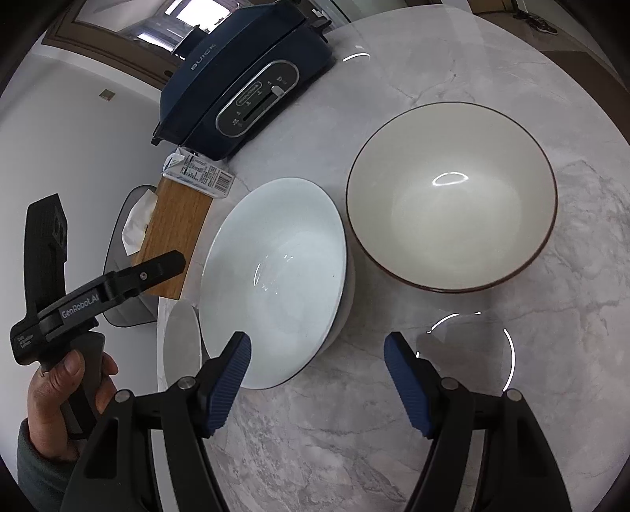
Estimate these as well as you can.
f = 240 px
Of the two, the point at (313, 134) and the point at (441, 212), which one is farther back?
point at (313, 134)
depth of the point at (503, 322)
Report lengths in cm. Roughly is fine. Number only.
11
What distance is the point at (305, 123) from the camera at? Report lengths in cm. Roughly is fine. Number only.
29
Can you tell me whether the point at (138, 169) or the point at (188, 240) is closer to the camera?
point at (188, 240)
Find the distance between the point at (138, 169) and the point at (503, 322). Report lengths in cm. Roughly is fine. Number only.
140
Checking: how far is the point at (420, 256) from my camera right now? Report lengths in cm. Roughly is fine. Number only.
15
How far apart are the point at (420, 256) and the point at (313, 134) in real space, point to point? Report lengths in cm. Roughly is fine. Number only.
22
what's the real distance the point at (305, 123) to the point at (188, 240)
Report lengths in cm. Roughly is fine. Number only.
28
